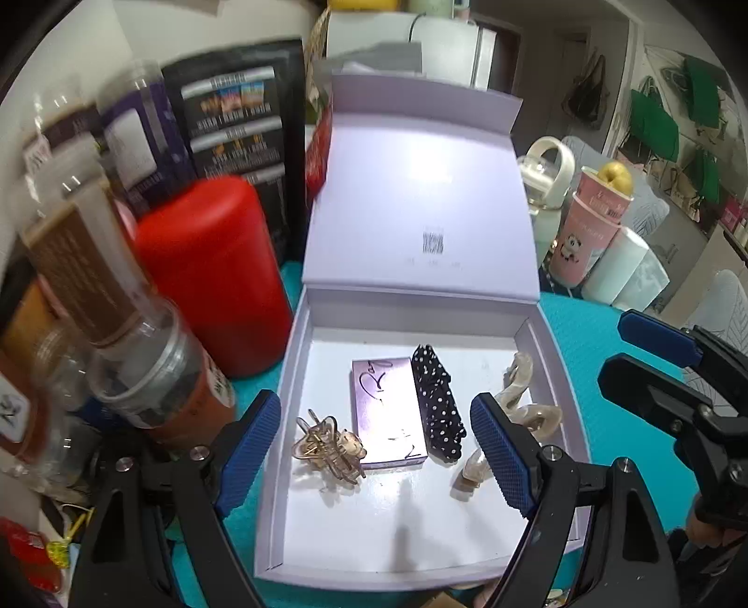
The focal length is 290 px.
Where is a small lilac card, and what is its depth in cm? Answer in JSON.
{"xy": [388, 423], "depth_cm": 20.6}
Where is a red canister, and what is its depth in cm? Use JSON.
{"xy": [204, 248], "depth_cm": 14.8}
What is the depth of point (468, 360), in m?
0.266
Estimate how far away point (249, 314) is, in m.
0.200
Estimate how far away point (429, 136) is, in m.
0.276
